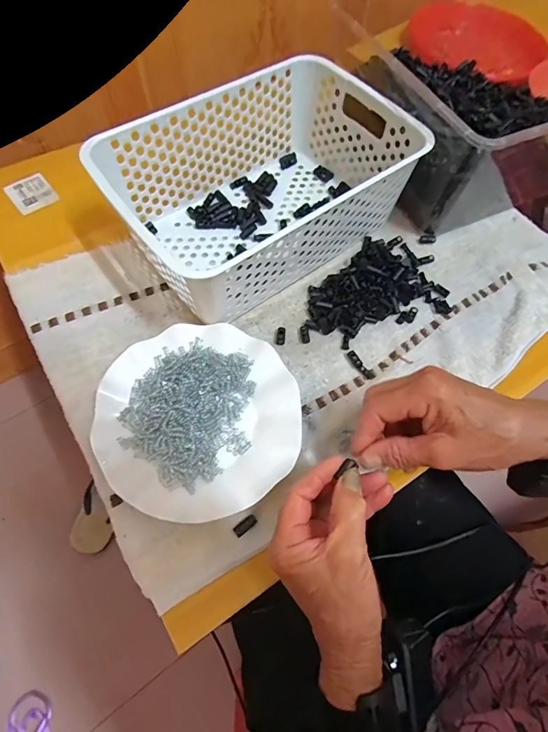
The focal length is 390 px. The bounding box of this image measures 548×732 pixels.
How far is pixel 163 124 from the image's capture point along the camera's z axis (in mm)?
409

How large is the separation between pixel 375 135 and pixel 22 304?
1.430 ft

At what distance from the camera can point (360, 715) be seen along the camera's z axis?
24.7 centimetres

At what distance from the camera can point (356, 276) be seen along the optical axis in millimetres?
446

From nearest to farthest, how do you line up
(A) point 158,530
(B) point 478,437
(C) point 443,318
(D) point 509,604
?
(B) point 478,437, (A) point 158,530, (D) point 509,604, (C) point 443,318

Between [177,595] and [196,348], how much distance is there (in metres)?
0.217

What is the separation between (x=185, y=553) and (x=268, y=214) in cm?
38.6

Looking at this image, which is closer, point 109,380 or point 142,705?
point 109,380

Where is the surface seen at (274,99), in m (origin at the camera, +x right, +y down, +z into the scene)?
(0.000, -0.318, 0.470)

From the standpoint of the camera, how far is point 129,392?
37.3 cm

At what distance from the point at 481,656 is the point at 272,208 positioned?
51.0cm

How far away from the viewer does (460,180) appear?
419mm

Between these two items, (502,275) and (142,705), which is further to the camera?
(142,705)

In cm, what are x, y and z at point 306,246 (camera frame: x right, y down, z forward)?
(3.2, -11.9, 39.3)

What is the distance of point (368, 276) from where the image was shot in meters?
0.442

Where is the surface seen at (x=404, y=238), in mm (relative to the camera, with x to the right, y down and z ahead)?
(164, -159, 494)

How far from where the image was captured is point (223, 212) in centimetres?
48.8

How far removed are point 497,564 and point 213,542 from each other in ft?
0.985

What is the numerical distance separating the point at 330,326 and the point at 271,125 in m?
0.274

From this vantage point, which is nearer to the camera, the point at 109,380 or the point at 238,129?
the point at 109,380

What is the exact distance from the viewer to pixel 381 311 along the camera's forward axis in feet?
1.433

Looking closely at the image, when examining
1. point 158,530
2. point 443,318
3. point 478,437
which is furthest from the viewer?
point 443,318

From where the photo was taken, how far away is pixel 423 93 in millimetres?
396
